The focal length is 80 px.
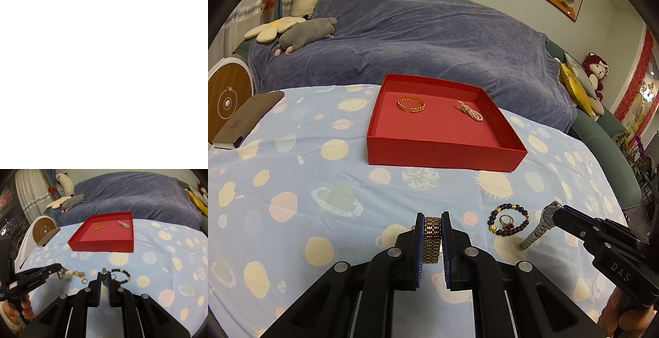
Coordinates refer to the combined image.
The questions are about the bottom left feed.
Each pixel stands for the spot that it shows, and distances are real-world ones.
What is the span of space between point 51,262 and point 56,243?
0.482ft

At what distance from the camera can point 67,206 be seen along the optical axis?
100.1 cm

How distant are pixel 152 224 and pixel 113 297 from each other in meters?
0.386

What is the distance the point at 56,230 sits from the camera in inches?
21.21

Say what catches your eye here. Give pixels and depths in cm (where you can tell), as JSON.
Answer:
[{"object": "gold watch", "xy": [61, 274], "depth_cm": 18.8}, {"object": "red box", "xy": [102, 245], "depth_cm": 25.1}, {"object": "dark bead bracelet", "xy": [122, 274]}, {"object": "ring", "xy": [114, 276]}, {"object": "small ear cuff", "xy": [84, 281], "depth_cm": 21.1}, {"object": "gold chain", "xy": [78, 273]}]

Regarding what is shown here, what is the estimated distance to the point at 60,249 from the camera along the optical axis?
0.349 metres

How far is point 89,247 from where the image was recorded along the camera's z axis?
27.7cm

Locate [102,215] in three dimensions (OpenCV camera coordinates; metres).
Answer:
(-0.008, -0.208, 0.410)

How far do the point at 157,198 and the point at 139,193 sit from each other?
0.274 m

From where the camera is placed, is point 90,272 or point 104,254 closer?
point 90,272

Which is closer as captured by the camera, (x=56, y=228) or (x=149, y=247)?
(x=149, y=247)

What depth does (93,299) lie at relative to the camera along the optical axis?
6.9 cm

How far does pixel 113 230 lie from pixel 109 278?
0.944ft

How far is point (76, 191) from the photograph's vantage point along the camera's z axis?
3.977 feet

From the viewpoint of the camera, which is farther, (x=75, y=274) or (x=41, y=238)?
(x=41, y=238)

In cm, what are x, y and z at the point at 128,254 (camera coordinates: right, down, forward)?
(7.6, 0.4, 24.0)

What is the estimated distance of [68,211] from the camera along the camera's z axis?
3.305 ft

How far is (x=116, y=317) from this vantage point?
130 millimetres
